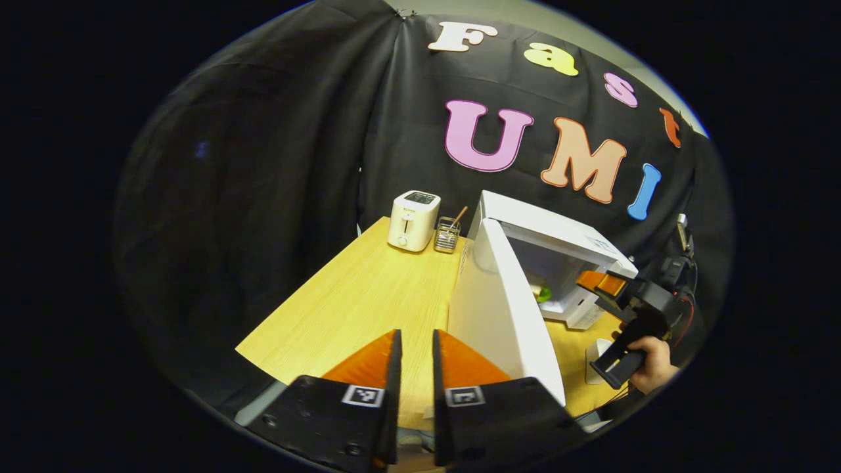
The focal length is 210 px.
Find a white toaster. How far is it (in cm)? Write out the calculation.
Pixel: (416, 205)
Endpoints: (391, 216), (434, 225)
Apparent size = √((434 − 391)² + (225 − 216)²) = 44 px
Physical size ≈ 13.3 cm
Depth = focal length × physical size ÷ apparent size = 210 × 13.3 ÷ 44 = 63.5 cm
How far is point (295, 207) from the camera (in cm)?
54.6
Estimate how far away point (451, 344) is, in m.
0.117
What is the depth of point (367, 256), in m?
0.582
